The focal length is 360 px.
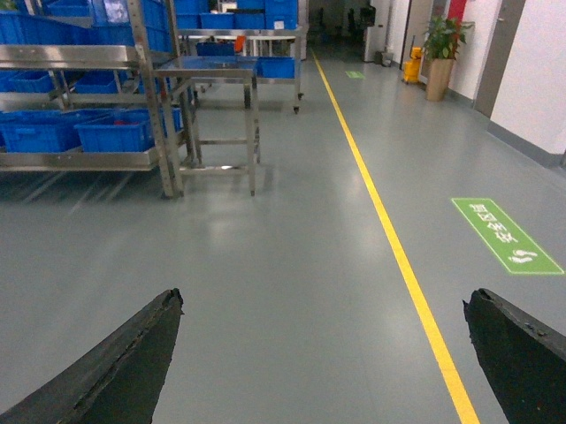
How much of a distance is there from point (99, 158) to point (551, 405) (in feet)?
7.397

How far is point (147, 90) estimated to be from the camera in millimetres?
1906

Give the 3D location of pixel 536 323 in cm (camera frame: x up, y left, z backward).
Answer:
(-2.6, -6.1, -8.7)

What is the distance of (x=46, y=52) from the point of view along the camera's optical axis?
66.90 inches

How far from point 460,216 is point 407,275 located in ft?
2.369

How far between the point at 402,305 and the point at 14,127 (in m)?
2.234

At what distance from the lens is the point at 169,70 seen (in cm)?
191.1

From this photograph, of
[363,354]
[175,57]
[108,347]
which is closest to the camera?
[108,347]

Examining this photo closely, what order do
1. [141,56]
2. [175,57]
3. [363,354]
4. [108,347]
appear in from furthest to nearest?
1. [175,57]
2. [141,56]
3. [363,354]
4. [108,347]

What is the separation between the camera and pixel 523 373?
0.081 m

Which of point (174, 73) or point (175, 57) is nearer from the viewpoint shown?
point (174, 73)

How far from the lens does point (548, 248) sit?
1847 mm

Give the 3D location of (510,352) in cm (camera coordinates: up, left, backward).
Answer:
(-3.2, -5.3, -8.4)

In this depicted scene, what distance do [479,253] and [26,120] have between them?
2.762 meters

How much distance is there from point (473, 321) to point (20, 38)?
2.330m

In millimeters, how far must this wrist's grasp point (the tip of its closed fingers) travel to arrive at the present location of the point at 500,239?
2139

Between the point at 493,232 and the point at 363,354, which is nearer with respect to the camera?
the point at 363,354

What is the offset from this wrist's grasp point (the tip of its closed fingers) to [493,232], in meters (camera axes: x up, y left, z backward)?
(-0.052, -1.128, -1.873)

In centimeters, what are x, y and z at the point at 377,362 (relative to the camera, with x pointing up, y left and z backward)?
(-50.2, -30.7, -123.9)

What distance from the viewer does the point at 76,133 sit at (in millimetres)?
2171

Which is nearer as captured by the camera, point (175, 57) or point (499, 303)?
point (499, 303)

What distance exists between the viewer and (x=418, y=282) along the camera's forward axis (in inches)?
63.22

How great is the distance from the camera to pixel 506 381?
0.086 m

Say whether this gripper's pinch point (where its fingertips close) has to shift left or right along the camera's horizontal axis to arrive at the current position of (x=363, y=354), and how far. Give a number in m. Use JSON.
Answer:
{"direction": "right", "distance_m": 0.255}

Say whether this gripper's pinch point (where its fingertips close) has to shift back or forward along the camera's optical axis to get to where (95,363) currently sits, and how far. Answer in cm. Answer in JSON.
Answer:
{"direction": "back", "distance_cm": 3.2}

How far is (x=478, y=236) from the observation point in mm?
1935

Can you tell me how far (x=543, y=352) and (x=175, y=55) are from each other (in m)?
2.735
